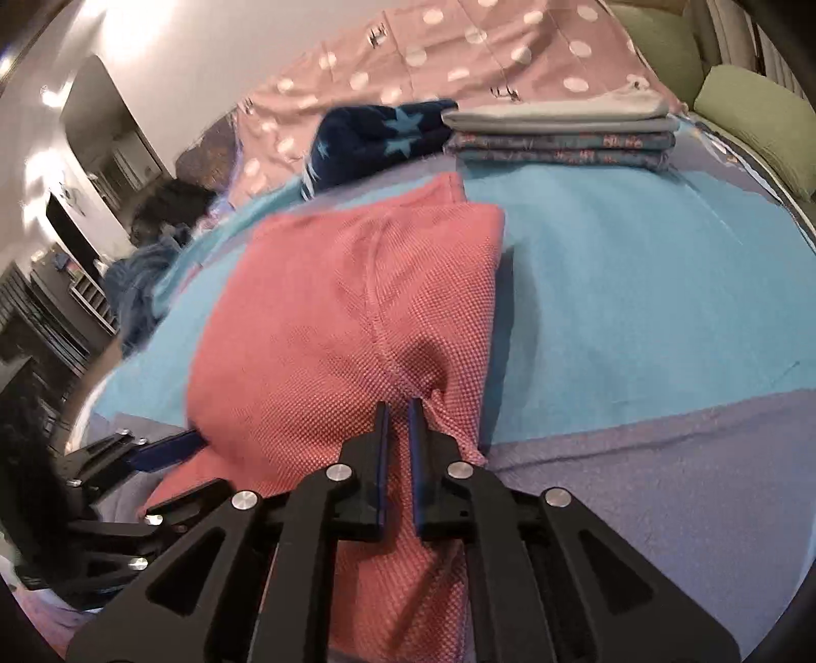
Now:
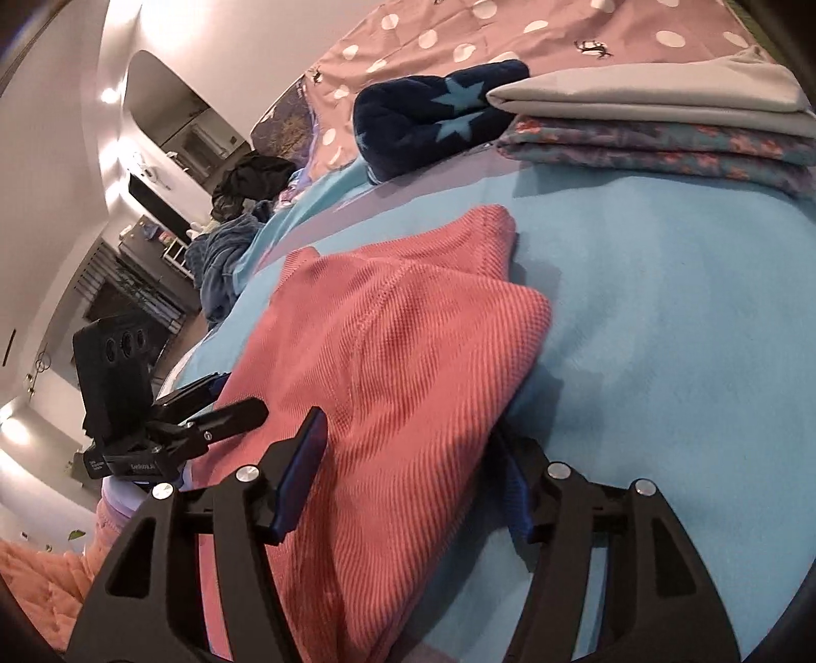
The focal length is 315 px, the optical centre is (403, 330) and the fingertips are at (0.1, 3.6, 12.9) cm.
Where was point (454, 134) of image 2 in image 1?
[398, 151]
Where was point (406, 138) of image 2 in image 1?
[361, 149]
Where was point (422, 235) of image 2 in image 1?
[398, 197]
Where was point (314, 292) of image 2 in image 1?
[307, 235]
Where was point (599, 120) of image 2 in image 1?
[514, 134]
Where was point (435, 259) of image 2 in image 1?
[413, 206]
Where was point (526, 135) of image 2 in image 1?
[466, 142]
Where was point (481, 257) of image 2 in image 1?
[450, 198]
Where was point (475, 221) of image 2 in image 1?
[443, 179]
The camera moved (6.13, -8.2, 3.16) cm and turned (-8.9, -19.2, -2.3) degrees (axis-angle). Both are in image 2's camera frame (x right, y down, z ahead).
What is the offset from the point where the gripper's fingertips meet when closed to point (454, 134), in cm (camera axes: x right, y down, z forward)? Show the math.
Match in image 1: (398, 151)
Lens distortion: too large to triangulate
Depth ≈ 25.8 cm
Right of the camera ≈ 4.9 cm
Down from the camera ≈ -18.9 cm
From the fingertips = (right, down, depth) − fingertips = (4.9, -18.9, 25.8) − (0.1, 3.6, 12.9) = (4.8, -22.5, 12.9) cm
Between the fingers? no
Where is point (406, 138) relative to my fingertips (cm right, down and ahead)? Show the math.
Match in image 1: (361, 149)
Lens distortion: too large to triangulate
Depth ≈ 26.1 cm
Right of the camera ≈ 0.2 cm
Down from the camera ≈ -18.4 cm
From the fingertips = (right, down, depth) − fingertips = (0.2, -18.4, 26.1) − (0.1, 3.6, 12.9) = (0.1, -22.0, 13.2) cm
Between the fingers? no
